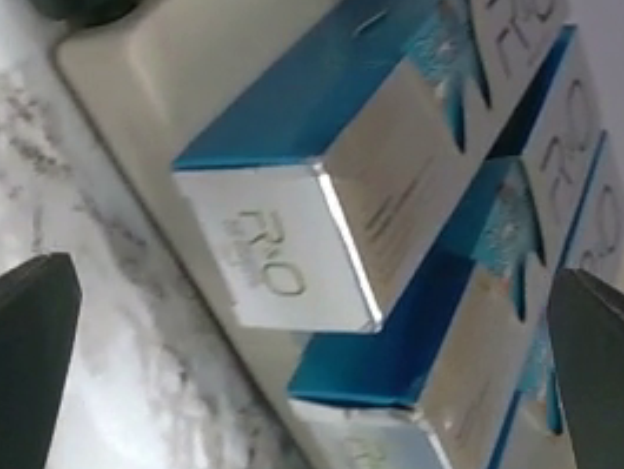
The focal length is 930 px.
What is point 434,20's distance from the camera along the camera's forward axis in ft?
0.833

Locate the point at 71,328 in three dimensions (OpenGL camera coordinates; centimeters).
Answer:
(-4.0, -1.6, -15.7)

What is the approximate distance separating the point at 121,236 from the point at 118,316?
0.021m

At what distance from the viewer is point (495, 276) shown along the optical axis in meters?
0.277

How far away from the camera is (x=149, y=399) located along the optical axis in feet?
0.831

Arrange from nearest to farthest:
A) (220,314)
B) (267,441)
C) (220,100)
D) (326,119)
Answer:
(326,119) → (220,100) → (220,314) → (267,441)

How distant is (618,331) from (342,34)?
159 millimetres

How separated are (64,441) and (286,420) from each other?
0.072 metres

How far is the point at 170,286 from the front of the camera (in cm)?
26.0

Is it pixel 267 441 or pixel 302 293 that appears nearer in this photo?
pixel 302 293

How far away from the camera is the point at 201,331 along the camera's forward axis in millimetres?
270

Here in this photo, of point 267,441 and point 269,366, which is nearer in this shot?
point 269,366

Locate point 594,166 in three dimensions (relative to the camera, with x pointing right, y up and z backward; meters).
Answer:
(0.111, 0.027, -0.358)

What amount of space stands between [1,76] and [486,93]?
0.139 metres

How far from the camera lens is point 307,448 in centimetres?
28.1

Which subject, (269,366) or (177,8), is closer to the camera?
(177,8)

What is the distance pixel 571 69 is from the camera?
0.341m

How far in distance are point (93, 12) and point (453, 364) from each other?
0.130m

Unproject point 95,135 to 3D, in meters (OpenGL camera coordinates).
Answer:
(-0.055, 0.025, -0.237)

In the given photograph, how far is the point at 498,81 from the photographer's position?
0.283 metres

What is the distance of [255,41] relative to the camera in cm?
24.4

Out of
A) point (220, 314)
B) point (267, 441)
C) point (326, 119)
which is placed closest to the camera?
point (326, 119)

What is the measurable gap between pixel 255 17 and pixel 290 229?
0.220 feet
